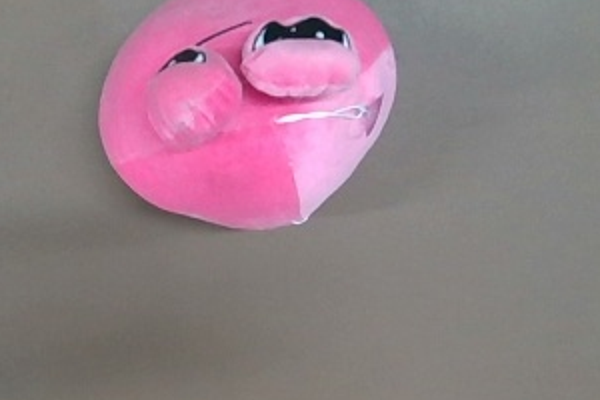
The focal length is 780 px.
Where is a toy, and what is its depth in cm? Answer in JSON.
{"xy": [245, 103], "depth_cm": 39.7}
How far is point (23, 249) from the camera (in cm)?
58.7
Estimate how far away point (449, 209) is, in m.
0.566
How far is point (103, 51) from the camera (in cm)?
54.6
